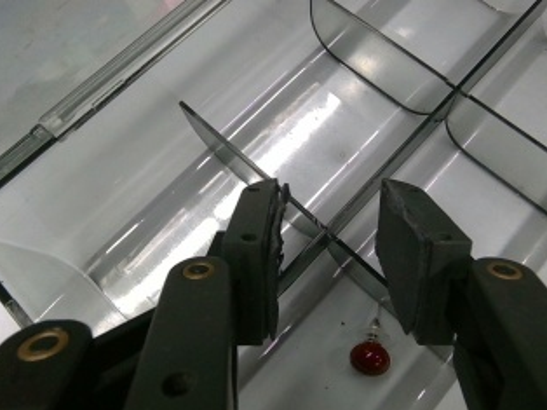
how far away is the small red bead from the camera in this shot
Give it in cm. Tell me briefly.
Close to 10.4 cm.
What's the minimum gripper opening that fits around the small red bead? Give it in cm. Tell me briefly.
Approximately 1.1 cm.
